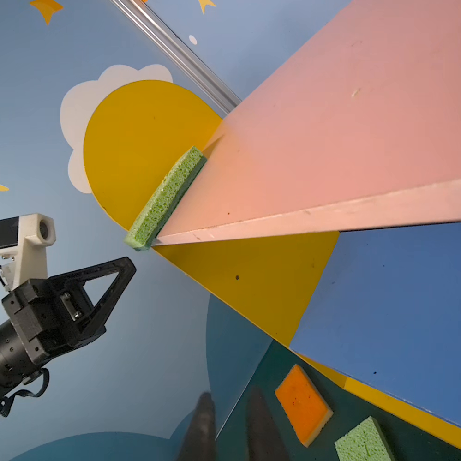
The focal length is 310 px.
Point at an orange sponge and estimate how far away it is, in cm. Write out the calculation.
Location: (306, 407)
Edges: (284, 380), (320, 431)
Apparent size = √((320 − 284)² + (431 − 380)²) = 62 px
Actual size ≈ 11.0 cm
Depth = focal length × actual size / apparent size = 310 × 11.0 / 62 = 55.0 cm
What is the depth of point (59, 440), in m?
0.669
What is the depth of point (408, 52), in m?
0.112
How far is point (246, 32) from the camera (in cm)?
52.5
